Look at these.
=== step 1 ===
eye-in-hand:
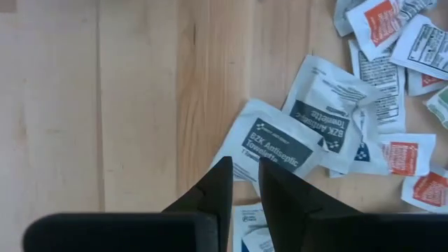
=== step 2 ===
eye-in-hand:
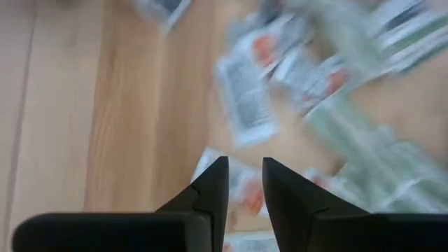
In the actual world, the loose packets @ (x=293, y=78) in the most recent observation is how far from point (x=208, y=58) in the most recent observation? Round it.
Best guess: 6 centimeters.
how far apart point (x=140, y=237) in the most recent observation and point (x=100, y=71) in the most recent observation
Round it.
I'd say 16 centimeters.
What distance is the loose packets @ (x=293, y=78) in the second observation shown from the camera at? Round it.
Roughly 16 centimeters from the viewpoint.
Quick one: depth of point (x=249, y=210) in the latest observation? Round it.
Roughly 16 centimeters from the viewpoint.
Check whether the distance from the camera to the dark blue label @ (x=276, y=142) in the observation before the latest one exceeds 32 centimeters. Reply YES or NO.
NO
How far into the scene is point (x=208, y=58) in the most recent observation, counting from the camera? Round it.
Roughly 17 centimeters.
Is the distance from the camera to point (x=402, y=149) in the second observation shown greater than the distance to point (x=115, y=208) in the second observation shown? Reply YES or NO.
YES
